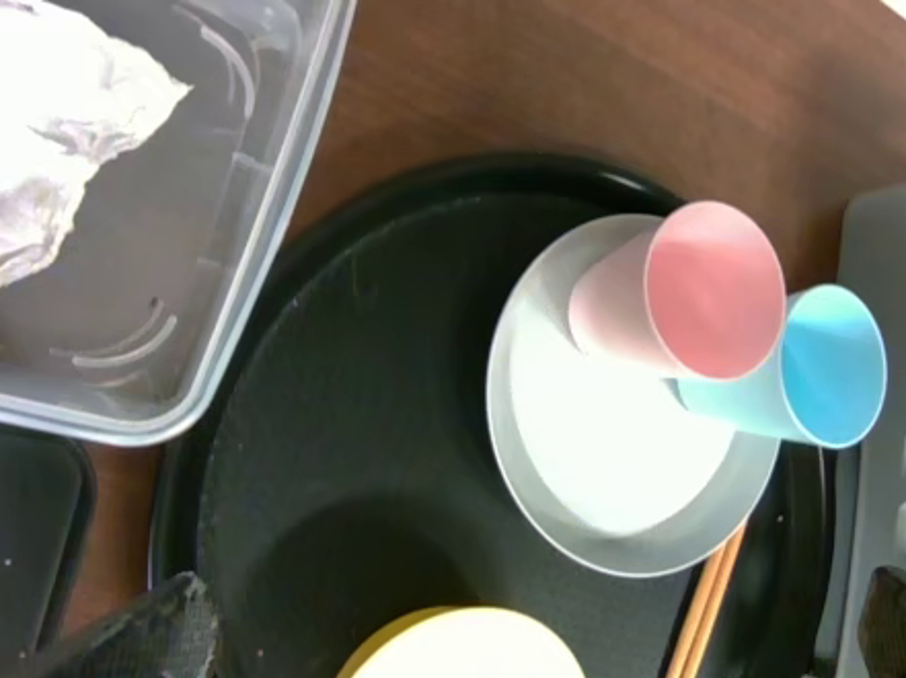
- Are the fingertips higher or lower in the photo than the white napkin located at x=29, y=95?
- lower
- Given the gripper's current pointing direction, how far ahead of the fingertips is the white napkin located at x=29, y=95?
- 0.17 m
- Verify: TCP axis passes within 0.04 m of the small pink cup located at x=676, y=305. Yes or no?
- no
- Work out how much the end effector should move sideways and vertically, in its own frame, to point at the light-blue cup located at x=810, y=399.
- right 0.13 m, then down 0.09 m
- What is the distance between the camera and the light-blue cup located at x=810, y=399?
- 0.33 m
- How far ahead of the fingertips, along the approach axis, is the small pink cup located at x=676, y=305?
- 0.20 m
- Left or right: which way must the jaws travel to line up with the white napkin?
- left
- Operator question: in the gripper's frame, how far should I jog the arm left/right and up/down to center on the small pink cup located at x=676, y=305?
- right 0.06 m, then down 0.03 m
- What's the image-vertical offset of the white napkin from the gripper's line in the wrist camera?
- up 0.06 m
